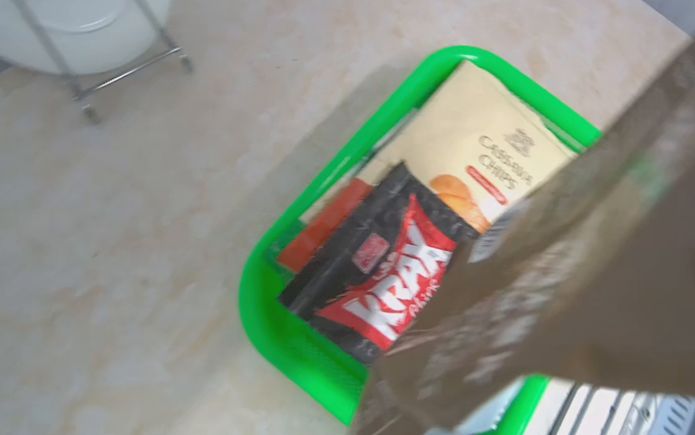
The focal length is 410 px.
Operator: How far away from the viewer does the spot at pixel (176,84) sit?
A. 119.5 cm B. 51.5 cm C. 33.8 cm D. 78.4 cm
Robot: B
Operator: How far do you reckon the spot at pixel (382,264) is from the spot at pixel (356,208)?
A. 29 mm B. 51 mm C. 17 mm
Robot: B
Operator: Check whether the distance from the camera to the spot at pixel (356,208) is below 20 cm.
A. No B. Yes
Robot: A
